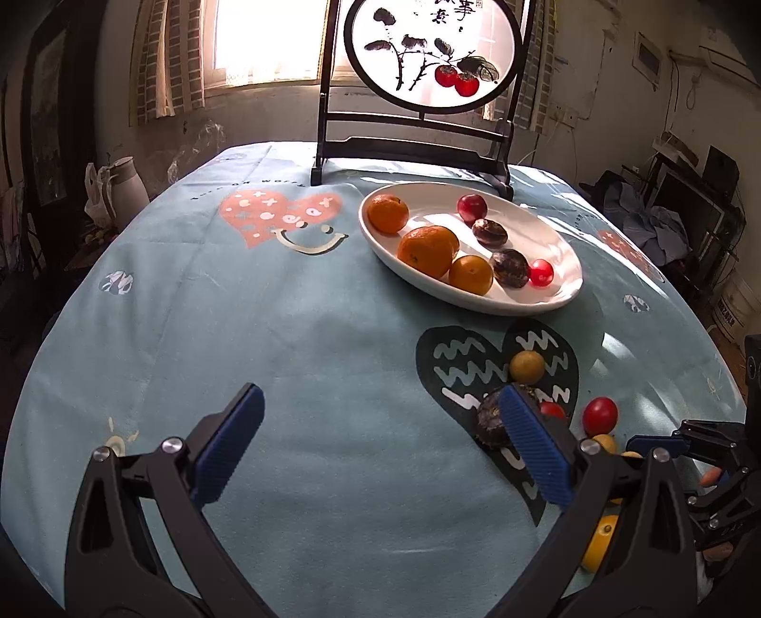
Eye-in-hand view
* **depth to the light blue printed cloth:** 12.7 cm
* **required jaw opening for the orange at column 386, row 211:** 4.4 cm
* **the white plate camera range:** 37.8 cm
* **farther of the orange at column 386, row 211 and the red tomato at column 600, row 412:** the orange
